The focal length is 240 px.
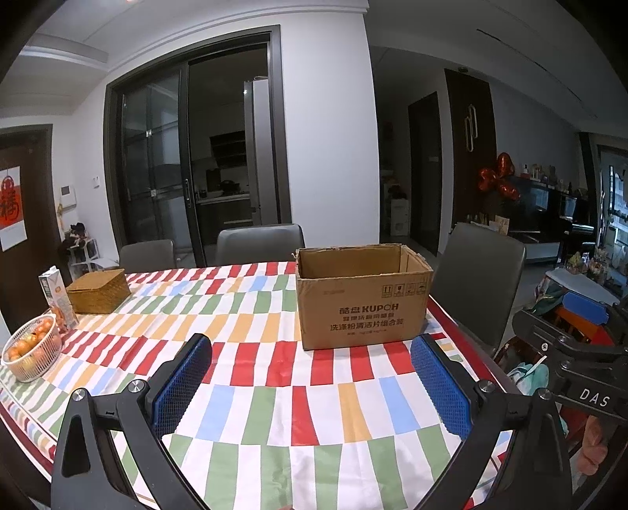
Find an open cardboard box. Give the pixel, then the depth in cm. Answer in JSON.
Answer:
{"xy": [361, 297], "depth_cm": 38.2}

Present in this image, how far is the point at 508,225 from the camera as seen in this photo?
1.969 metres

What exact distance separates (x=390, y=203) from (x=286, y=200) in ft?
8.183

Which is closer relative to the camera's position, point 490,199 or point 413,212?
point 490,199

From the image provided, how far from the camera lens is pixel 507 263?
598 millimetres

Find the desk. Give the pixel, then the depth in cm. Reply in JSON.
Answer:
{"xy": [274, 399], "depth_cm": 32.4}

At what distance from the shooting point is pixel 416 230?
341.9 cm

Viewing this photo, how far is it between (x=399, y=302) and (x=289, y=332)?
229mm

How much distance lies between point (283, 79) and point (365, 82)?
0.532m

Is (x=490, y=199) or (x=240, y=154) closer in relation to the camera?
(x=490, y=199)

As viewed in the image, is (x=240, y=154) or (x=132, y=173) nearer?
(x=132, y=173)

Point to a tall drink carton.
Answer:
(56, 297)

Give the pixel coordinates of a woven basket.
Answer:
[98,290]

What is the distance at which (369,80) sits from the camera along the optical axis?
3.935 ft

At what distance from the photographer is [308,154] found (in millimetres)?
1403

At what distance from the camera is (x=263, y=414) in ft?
0.977

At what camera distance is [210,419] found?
281mm

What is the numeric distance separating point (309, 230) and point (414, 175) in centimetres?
248.5

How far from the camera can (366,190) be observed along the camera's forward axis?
4.920 feet

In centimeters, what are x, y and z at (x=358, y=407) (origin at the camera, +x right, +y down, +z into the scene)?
(7.0, 20.3, 30.3)

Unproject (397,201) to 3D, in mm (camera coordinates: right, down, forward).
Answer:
(1325, -1000, 3444)
